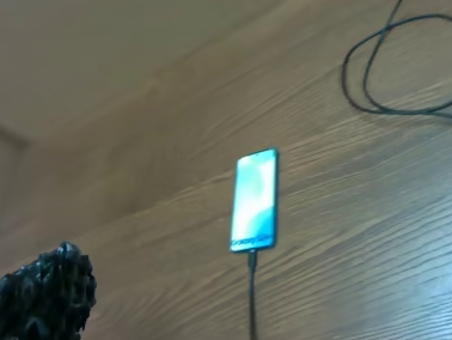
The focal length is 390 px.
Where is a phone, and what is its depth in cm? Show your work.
Pixel: (255, 199)
Opposite edges: (253, 249), (255, 152)
Size in the image = sqrt((255 - 253)^2 + (249 - 152)^2) = 97 px
Physical size: about 15.6 cm
Distance = focal length * physical size / size in the image = 390 * 15.6 / 97 = 62.7 cm
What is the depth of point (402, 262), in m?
0.450
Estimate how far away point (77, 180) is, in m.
0.898
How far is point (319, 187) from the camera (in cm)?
55.7
